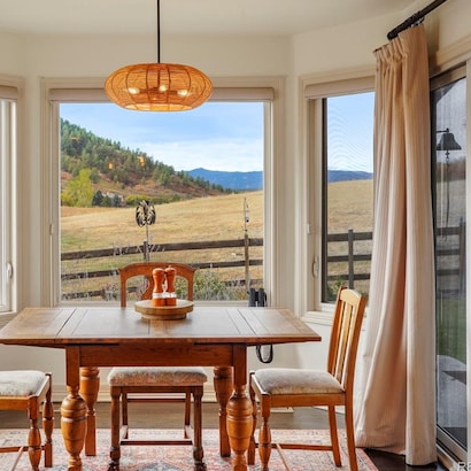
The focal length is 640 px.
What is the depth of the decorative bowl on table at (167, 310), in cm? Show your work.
Edges: (133, 309), (193, 308)
Real size ≈ 29.4 cm
Size in pixels = √((193 − 133)² + (309 − 308)²) = 60 px
Distance from the camera = focal length × real size / size in pixels = 640 × 29.4 / 60 = 313.6 cm
